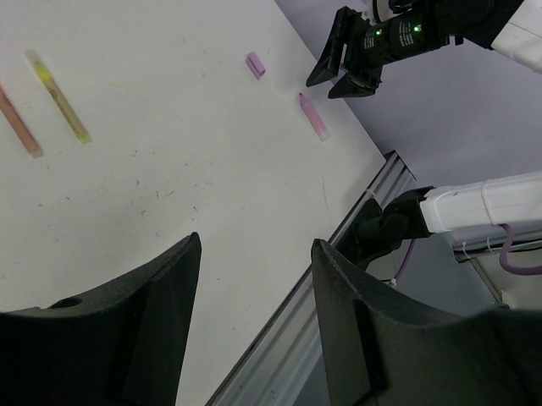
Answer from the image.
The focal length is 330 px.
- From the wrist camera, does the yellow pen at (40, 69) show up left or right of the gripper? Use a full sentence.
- To reach the yellow pen at (40, 69), the hand has to go left.
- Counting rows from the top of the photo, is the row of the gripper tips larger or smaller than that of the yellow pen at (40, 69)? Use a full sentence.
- The row number is larger for the gripper tips.
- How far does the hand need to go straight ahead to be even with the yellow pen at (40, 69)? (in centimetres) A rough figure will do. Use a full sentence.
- In the pointing direction, the distance still to close between the jaws and the yellow pen at (40, 69) is 28 cm.
